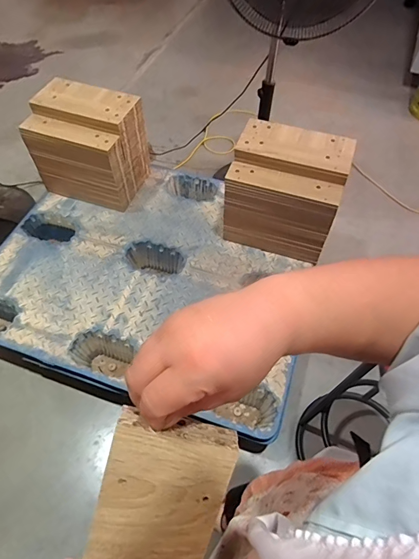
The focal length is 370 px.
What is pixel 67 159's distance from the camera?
1377 mm

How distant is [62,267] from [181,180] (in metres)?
0.655

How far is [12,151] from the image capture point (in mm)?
1817

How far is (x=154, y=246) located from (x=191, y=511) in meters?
1.249

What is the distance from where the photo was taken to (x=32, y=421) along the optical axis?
1.254 meters

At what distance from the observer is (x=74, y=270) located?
1384mm

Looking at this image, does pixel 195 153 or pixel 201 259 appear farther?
pixel 195 153

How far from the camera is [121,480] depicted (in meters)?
0.267

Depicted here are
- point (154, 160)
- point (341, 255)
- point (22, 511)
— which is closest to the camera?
point (22, 511)

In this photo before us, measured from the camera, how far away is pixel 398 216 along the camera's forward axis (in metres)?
1.708

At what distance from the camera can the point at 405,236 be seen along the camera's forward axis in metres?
1.718

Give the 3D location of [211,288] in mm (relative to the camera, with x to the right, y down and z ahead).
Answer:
(8, 32, 1327)

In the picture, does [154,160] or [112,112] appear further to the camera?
[154,160]

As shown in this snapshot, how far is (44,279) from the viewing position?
4.460 feet

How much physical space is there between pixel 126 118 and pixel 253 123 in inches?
17.82

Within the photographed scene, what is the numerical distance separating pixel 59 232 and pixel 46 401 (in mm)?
679

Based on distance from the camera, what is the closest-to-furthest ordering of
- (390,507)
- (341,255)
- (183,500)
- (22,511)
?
(390,507)
(183,500)
(22,511)
(341,255)

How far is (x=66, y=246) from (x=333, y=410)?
45.26 inches

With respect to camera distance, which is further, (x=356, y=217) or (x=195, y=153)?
(x=195, y=153)

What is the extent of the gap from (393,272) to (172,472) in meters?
0.230

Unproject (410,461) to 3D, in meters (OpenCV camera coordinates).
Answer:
(0.112, 0.101, 0.207)

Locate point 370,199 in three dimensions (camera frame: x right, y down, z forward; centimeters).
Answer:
(76.8, -38.3, 177.4)

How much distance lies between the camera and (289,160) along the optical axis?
1199mm
